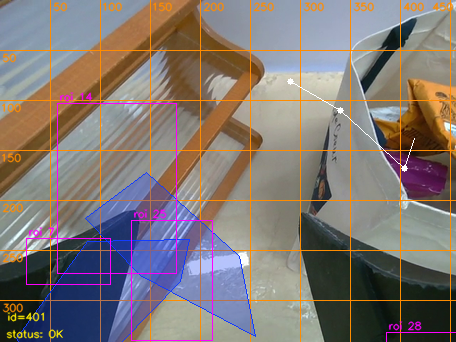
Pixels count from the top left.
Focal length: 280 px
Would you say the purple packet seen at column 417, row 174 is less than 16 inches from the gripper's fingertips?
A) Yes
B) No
A
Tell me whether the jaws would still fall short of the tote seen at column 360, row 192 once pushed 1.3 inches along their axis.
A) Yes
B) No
A
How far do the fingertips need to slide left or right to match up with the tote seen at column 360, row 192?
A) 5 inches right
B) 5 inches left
A
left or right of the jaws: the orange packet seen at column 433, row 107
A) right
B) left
A
